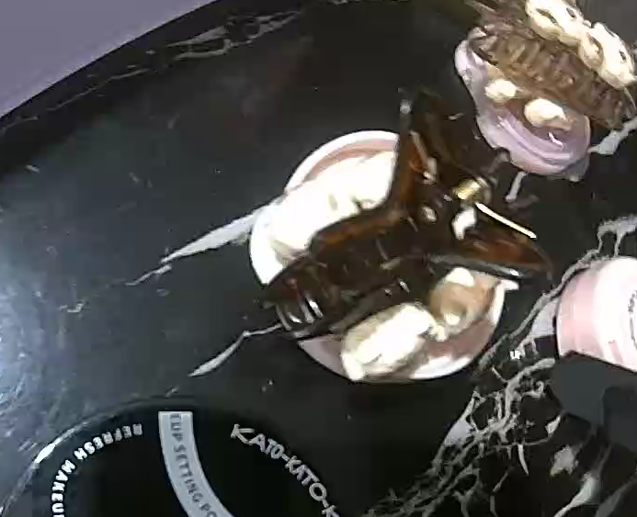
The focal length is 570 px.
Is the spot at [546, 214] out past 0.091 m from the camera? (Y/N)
Y
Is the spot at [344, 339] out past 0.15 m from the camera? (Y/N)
N
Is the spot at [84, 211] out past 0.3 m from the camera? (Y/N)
N
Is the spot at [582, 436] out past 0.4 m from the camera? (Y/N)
N
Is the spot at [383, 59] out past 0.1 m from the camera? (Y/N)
Y
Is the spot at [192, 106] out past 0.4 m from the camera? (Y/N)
N
